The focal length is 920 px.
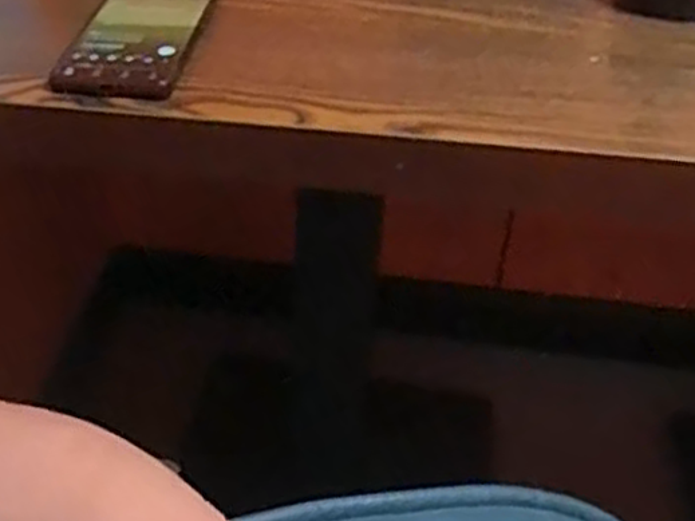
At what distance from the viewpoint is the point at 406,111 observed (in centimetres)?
51.8

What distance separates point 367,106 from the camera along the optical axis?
52.3cm

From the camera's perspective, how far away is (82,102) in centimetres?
51.9

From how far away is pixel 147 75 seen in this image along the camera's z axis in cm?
52.3

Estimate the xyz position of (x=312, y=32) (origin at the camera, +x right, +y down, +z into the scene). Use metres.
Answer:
(-0.025, -0.148, 0.593)

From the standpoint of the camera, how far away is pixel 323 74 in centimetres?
55.0

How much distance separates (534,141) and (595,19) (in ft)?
0.54

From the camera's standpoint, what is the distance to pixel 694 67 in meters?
0.56

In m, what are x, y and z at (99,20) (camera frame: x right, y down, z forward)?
(-0.163, -0.156, 0.578)

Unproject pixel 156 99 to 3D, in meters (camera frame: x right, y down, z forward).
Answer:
(-0.113, -0.094, 0.523)

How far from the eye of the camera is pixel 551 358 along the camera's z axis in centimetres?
141.1

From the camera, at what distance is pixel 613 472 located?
1.37 meters

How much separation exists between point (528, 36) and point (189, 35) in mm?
212

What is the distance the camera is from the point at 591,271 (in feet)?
4.23
